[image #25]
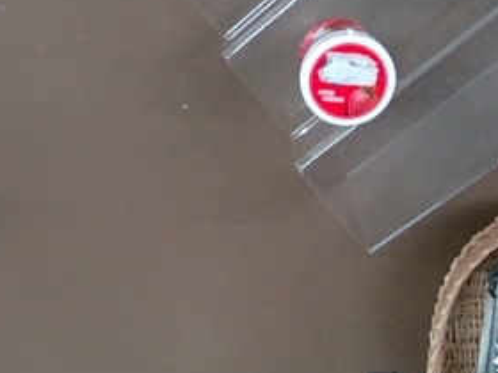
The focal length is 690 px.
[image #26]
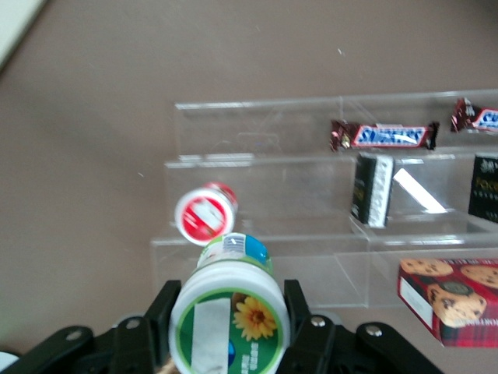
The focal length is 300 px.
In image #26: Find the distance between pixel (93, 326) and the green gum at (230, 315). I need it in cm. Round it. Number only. 48
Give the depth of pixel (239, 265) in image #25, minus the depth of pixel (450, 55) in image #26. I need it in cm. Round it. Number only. 21
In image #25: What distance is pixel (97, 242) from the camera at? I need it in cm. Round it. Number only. 63
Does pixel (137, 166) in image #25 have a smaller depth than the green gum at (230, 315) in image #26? no
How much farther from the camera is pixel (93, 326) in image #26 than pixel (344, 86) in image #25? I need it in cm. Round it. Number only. 10
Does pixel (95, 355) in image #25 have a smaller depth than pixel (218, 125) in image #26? no
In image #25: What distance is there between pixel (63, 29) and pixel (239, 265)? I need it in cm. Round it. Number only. 26
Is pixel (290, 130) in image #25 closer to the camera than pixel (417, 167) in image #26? no
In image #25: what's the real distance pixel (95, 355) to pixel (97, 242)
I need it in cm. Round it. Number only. 12
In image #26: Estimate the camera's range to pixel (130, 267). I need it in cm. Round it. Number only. 48
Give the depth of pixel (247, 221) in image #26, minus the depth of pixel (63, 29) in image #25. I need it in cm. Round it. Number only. -11
